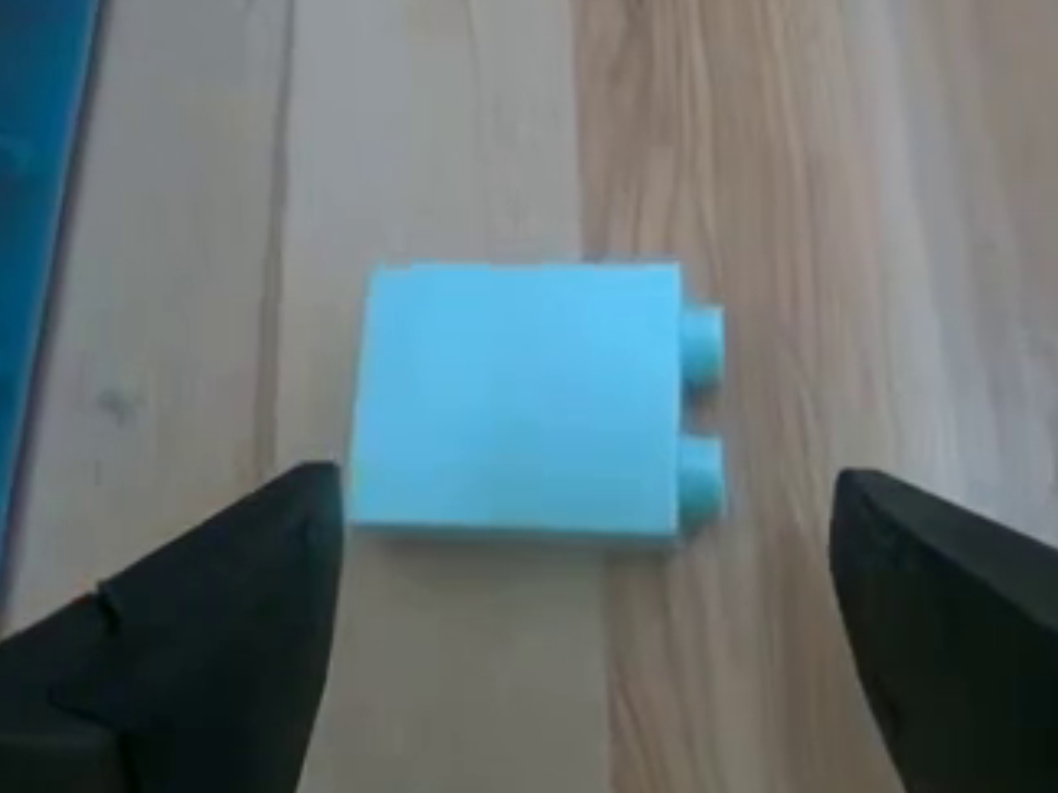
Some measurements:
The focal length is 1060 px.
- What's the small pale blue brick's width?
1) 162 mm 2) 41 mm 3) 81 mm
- 2
